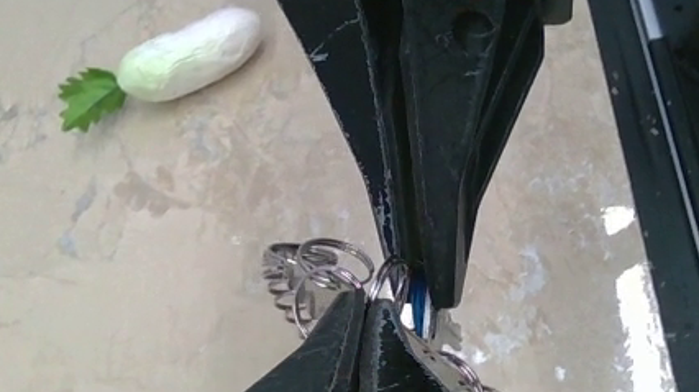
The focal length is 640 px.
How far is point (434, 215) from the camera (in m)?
0.149
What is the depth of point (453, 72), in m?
0.127
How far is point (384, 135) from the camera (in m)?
0.140
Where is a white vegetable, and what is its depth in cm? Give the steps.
Location: (173, 66)
Endpoints: (119, 87), (260, 28)
Size in the image = √((260 - 119)² + (87 - 28)²) = 153 px
Physical size ≈ 12.8 cm
Distance = focal length · physical size / size in the image = 640 · 12.8 / 153 = 53.5 cm
